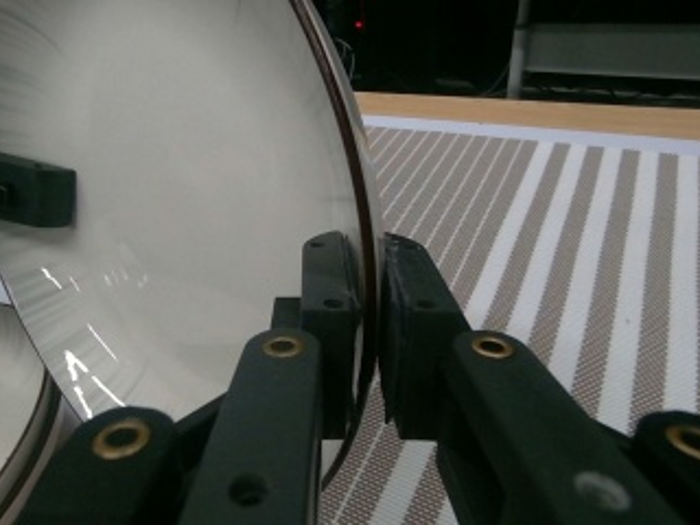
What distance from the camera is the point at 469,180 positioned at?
13.61 inches

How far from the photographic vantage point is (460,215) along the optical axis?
1.035ft

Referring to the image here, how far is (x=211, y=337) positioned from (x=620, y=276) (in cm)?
21.4

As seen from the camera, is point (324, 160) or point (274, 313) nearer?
point (274, 313)

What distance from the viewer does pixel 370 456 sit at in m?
0.200

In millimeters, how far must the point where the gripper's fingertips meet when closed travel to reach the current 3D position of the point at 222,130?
65

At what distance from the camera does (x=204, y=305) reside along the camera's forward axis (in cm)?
16.5

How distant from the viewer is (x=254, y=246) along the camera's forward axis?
146mm

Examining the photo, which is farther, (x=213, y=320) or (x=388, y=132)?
(x=388, y=132)

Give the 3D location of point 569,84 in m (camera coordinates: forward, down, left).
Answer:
(1.560, -0.571, -0.701)

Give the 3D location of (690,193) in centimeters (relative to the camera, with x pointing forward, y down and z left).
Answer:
(30.4, -4.2, -20.8)

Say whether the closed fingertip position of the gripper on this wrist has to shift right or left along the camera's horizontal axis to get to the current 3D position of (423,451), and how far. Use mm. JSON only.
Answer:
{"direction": "right", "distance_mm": 28}

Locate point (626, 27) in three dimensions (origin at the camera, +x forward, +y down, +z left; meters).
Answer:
(1.379, -0.663, -0.776)

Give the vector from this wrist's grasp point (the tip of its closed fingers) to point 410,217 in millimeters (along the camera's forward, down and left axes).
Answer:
(209, -36, -38)

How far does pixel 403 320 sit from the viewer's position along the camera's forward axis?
7.8 cm

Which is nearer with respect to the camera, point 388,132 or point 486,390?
point 486,390

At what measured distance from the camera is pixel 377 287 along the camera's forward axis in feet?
0.288

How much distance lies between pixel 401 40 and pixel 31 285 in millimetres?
1750

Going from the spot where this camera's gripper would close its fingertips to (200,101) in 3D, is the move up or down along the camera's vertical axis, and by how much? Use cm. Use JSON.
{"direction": "up", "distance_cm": 5.4}

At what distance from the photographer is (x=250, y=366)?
6.5 cm

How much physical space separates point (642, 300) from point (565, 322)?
0.041 metres

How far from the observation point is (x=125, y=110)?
159mm

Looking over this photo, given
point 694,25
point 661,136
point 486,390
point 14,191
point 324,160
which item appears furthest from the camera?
point 694,25

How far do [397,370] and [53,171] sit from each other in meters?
0.152

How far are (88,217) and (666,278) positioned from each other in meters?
0.276

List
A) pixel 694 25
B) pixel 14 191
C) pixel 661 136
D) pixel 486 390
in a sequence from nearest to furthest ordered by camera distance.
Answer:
pixel 486 390
pixel 14 191
pixel 661 136
pixel 694 25

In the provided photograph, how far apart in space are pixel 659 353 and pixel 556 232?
0.303 feet
